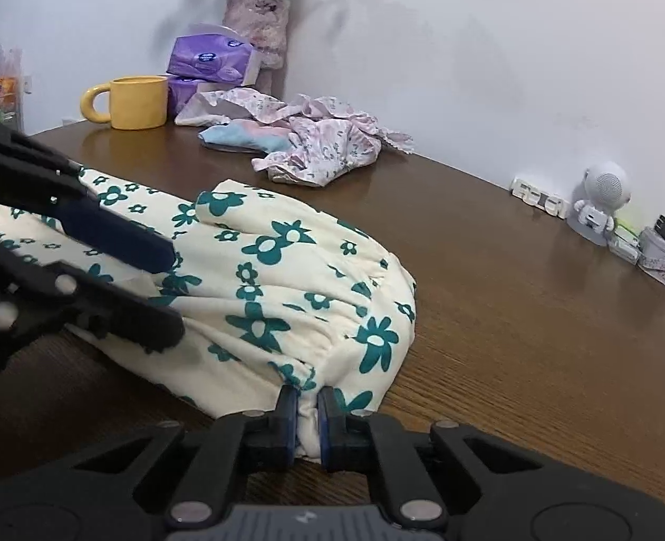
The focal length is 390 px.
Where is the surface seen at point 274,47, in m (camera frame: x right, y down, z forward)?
(-0.103, -0.425, 0.655)

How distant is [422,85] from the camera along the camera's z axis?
0.645 m

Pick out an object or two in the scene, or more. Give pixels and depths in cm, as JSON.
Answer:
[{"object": "small white robot toy", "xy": [598, 203], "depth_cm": 52.8}, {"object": "brown counter", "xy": [519, 314], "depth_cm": 29.3}, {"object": "pink clothes", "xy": [324, 140], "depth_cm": 44.4}, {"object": "yellow mug", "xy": [138, 101], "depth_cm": 50.6}, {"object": "cream floral garment", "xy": [287, 282], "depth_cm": 19.1}]

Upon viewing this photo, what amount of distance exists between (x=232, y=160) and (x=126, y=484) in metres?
0.445

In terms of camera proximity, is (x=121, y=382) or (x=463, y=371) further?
(x=463, y=371)

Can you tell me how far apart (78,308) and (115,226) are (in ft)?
0.147

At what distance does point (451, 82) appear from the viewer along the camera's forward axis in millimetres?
619

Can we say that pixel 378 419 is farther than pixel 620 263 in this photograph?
No

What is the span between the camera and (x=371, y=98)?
27.45 inches

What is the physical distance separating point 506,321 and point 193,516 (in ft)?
0.908

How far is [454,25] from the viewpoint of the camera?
0.570 meters

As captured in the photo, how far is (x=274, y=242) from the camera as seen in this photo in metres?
0.215

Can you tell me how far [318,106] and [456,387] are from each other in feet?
1.612

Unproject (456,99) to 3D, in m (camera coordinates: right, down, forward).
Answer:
(0.223, -0.305, 0.629)

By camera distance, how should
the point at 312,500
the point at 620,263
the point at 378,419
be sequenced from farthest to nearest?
the point at 620,263 > the point at 312,500 > the point at 378,419

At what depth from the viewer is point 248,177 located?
41.2 centimetres

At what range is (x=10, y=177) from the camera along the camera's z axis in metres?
0.115

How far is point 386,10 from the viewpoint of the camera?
608 millimetres
